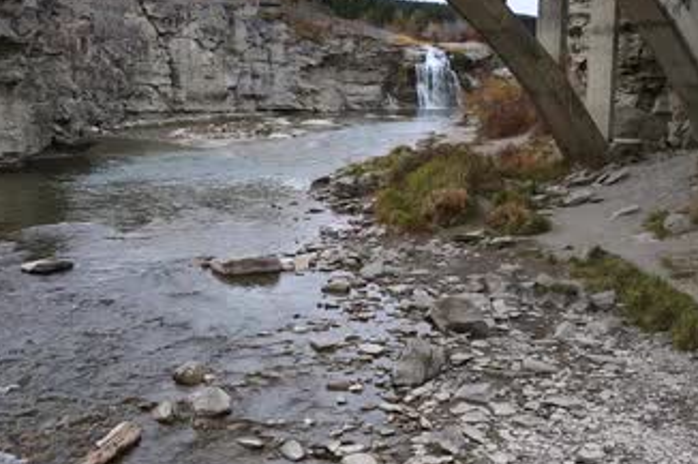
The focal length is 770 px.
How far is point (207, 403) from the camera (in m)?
6.477
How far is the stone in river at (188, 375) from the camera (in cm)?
712.1
